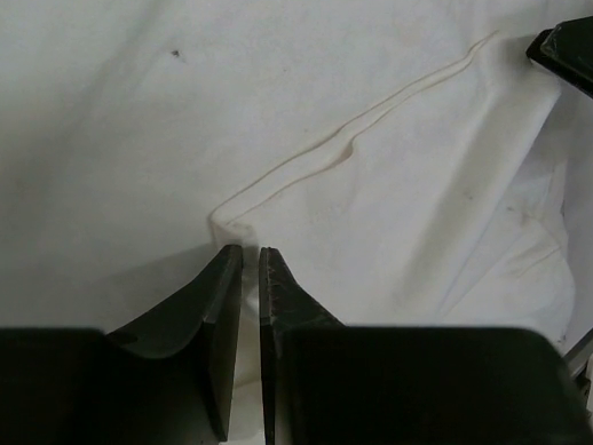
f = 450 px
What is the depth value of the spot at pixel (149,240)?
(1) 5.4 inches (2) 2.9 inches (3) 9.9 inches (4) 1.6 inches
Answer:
(1)
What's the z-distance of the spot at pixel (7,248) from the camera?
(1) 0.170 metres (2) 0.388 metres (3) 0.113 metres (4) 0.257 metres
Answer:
(3)
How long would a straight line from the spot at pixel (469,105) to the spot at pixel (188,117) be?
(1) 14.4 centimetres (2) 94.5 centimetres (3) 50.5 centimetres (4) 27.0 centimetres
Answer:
(1)
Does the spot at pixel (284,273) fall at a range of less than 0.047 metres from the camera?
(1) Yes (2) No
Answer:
(2)
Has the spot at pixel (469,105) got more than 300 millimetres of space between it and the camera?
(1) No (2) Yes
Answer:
(1)
